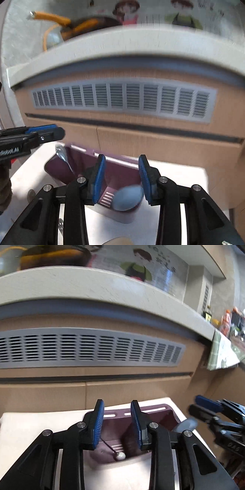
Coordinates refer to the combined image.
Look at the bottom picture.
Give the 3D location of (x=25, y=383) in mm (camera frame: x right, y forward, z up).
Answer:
(-223, 198, -35)

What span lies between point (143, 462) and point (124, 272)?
37.56 inches

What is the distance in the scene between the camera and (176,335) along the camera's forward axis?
0.958 ft

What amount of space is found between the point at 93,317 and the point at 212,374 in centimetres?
75.5

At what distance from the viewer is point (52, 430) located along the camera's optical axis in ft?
0.69

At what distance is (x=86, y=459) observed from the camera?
17.9cm

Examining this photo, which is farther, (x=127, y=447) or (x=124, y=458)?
(x=127, y=447)

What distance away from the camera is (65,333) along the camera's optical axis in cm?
18.4

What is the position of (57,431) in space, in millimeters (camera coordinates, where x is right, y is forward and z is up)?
(-156, 214, -152)

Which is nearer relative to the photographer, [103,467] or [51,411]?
[103,467]

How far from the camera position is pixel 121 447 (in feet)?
0.72

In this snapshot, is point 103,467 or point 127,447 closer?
point 103,467

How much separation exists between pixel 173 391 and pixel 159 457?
0.44m

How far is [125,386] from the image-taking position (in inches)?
12.39

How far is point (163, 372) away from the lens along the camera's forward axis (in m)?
0.35

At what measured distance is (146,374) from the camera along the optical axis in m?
0.34

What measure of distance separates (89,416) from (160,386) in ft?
1.10
